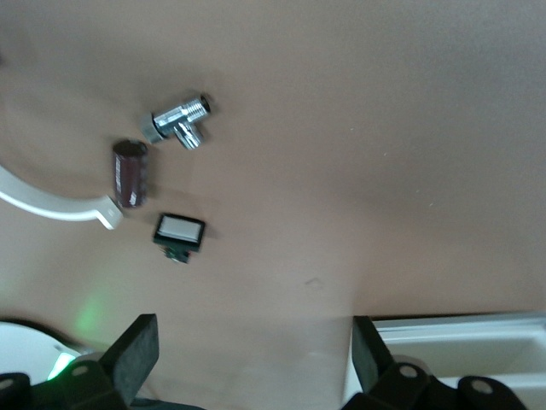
Is the chrome fitting in the direction the gripper goes when it moves left in the camera image?
Answer: Yes
Suppose a robot must pull the chrome fitting, not push it, so it lines up with the image centre. Which side of the chrome fitting should the gripper hold, right or left?
Answer: Right
